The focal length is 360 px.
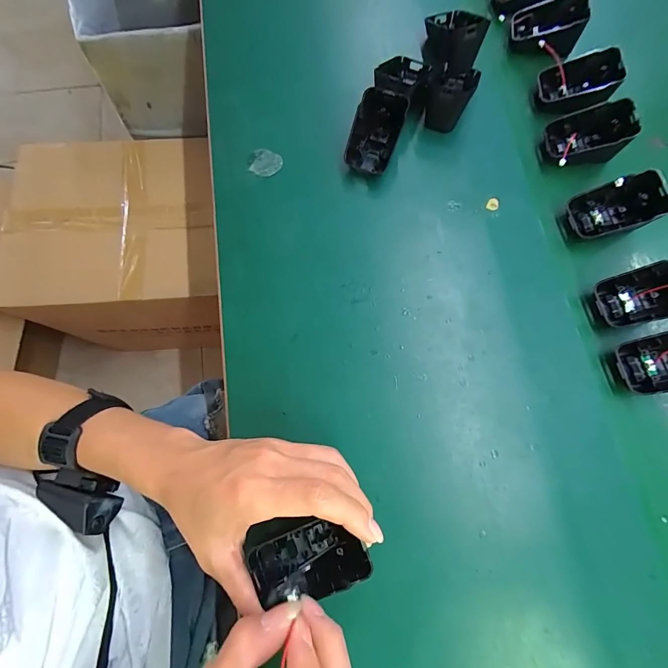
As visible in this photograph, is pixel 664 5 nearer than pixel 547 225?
No

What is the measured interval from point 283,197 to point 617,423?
1.121 feet

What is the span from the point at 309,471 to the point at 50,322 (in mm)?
824

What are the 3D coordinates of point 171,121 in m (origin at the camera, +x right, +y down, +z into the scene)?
(-0.336, -0.437, 0.738)

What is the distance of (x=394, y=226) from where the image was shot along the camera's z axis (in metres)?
0.33

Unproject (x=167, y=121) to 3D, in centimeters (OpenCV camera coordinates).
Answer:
(-34.4, -43.8, 73.9)

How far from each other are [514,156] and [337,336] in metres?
0.26

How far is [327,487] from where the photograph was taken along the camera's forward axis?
8.10 inches

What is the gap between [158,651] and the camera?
0.32 m

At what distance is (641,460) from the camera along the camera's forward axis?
10.96 inches

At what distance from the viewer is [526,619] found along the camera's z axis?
0.25m

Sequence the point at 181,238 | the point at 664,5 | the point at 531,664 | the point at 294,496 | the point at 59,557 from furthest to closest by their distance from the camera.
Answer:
the point at 664,5
the point at 181,238
the point at 59,557
the point at 531,664
the point at 294,496

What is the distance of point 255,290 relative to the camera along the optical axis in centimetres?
30.8

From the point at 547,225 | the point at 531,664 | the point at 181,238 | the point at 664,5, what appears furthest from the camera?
the point at 664,5

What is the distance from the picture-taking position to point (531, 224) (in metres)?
0.34

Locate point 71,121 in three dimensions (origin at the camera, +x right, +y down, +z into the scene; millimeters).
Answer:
(-1049, -850, 1432)

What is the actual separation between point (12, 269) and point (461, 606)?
0.89 metres

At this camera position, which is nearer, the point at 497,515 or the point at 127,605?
the point at 497,515

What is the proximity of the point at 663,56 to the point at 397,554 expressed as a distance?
1913 mm

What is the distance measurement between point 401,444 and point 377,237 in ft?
0.59

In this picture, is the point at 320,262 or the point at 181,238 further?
the point at 181,238

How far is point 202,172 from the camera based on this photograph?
0.76 meters

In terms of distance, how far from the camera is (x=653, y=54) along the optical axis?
1286 millimetres
